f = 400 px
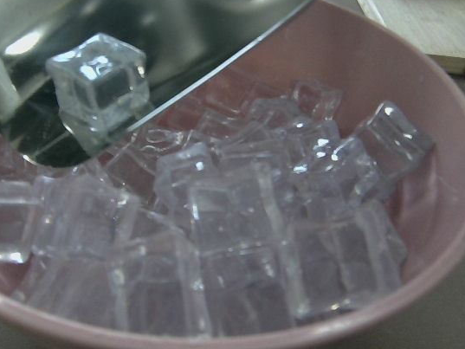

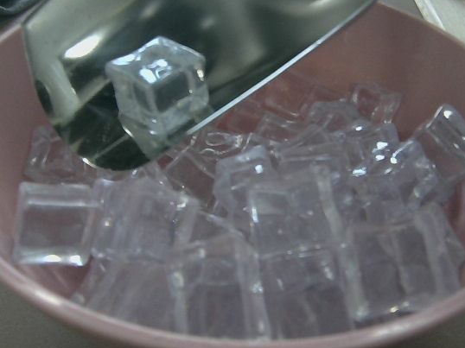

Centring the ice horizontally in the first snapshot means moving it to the right.
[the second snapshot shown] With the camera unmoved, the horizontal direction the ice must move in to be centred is right.
